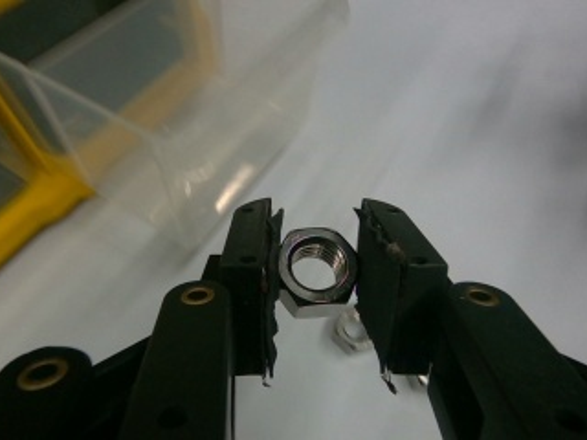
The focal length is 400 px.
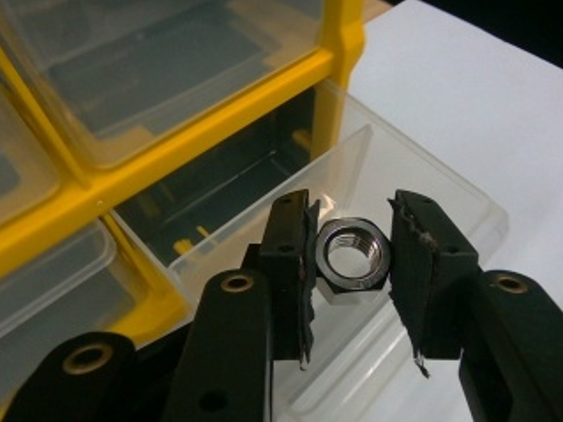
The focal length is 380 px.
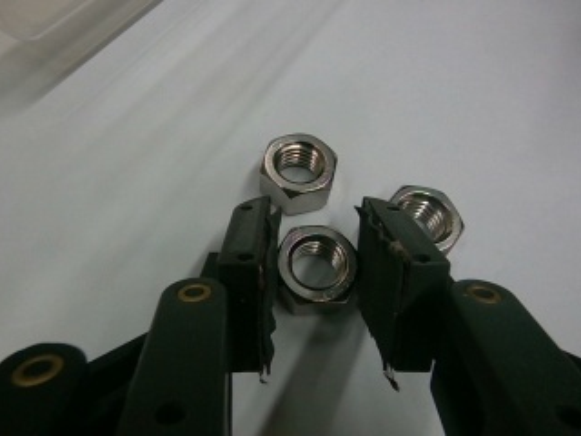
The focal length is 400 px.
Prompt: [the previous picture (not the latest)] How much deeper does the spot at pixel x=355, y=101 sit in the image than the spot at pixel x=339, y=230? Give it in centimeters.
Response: Around 9.6 centimeters, I think.

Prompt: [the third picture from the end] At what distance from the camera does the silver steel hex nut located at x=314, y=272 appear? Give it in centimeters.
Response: I'd estimate 21.5 centimeters.

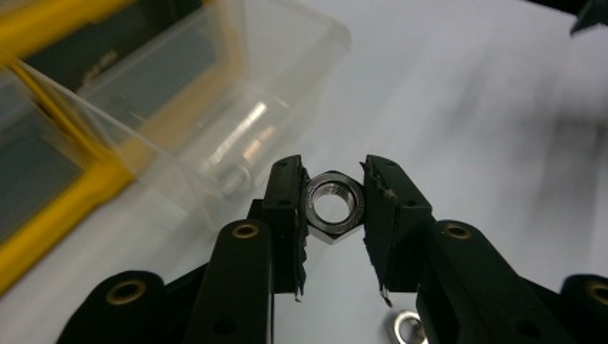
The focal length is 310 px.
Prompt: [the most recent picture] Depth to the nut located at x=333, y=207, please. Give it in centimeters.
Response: The camera is 22.4 centimeters from the nut located at x=333, y=207.

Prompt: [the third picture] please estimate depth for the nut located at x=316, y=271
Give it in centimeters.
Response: Somewhere near 9.9 centimeters.

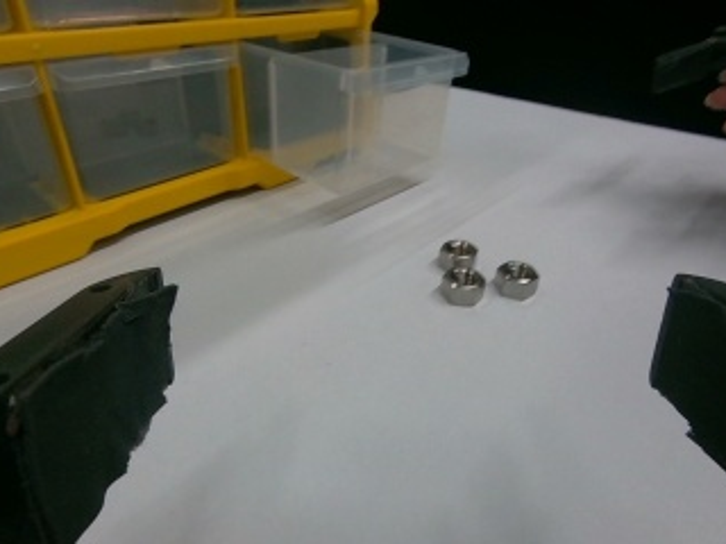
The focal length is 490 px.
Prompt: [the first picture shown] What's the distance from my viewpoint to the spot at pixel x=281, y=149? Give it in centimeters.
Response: It's roughly 25.7 centimeters from the lens.

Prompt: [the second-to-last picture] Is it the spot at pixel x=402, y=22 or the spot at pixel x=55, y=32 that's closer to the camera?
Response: The spot at pixel x=55, y=32.

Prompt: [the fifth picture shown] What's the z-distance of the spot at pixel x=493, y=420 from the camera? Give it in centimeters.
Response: Around 20.2 centimeters.

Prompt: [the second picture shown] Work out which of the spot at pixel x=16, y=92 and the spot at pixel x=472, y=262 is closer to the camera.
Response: The spot at pixel x=472, y=262, I think.

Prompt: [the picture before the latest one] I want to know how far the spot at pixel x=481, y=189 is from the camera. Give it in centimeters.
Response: 23.8 centimeters.

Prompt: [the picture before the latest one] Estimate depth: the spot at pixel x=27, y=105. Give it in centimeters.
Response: Maybe 14.1 centimeters.

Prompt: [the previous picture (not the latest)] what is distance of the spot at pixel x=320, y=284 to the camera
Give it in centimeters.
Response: Somewhere near 19.6 centimeters.

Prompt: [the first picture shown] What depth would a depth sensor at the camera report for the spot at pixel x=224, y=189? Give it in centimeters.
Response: Its depth is about 20.1 centimeters.

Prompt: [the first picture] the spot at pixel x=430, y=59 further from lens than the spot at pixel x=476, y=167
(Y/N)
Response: Y

